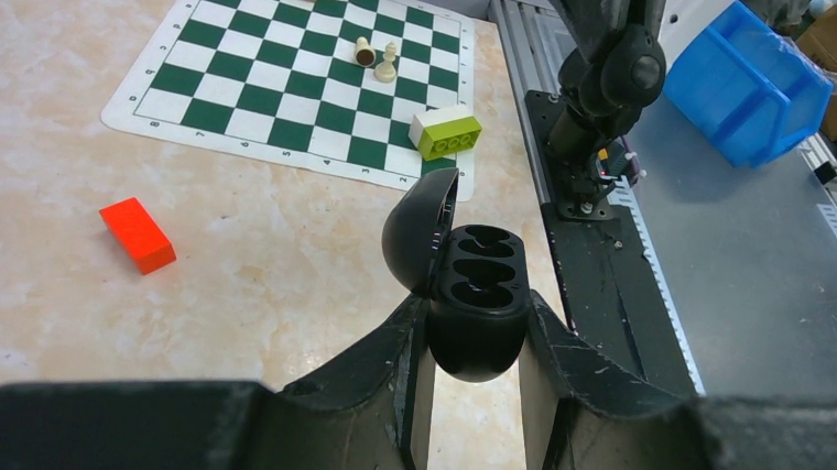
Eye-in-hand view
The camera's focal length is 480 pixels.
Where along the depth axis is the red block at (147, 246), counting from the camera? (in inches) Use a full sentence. Relative to the camera, the red block at (147, 246) sits at a depth of 13.2 inches.
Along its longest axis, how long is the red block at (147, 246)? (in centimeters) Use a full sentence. The physical length of the red block at (147, 246) comes to roughly 5.5 centimeters.
